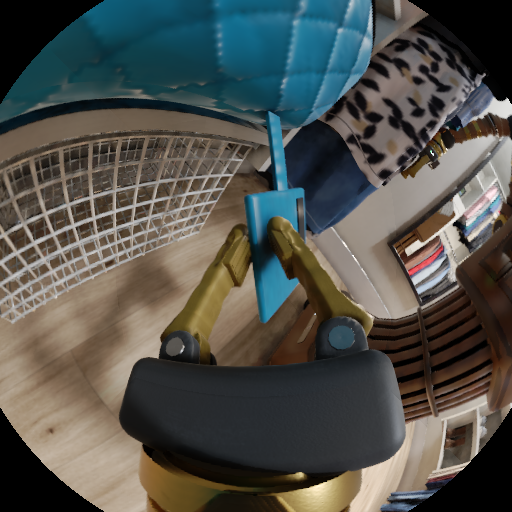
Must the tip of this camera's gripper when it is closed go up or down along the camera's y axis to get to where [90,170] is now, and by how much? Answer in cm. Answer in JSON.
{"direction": "up", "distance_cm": 6.0}

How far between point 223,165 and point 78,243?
25.4cm

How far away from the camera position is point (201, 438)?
0.03 metres

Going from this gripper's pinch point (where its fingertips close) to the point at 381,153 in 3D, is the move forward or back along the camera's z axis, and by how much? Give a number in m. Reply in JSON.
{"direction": "forward", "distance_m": 0.057}

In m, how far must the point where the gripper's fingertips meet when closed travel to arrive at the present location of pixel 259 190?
0.82

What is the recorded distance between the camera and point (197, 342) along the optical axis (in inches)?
2.67

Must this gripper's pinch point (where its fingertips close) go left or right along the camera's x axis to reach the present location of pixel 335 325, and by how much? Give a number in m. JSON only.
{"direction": "right", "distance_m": 0.023}

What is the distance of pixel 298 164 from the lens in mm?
343

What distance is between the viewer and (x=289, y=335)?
407 mm

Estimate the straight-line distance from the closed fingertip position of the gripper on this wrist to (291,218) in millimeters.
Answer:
42

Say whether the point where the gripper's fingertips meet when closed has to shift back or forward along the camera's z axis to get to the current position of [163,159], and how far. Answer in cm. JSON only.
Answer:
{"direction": "forward", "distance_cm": 2.0}

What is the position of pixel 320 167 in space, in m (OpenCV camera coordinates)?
(0.138, -0.189, 0.334)

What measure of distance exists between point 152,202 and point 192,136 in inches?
3.92

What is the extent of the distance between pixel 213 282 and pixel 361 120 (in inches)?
12.15

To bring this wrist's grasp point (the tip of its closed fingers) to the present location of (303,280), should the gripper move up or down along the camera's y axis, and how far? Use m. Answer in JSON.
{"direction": "down", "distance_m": 0.027}

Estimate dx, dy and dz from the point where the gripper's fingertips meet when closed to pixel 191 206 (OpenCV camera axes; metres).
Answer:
(-0.112, -0.068, 0.142)

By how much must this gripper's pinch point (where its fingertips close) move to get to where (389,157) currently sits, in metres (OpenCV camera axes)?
(0.196, -0.133, 0.052)

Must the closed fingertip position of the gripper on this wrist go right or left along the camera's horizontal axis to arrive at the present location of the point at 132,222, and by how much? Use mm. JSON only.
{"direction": "left", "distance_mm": 171}

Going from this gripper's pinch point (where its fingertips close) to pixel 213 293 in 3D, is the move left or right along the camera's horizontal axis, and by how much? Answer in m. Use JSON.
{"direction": "left", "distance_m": 0.027}

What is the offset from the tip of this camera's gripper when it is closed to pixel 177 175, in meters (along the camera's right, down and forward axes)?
(-0.102, -0.085, 0.058)
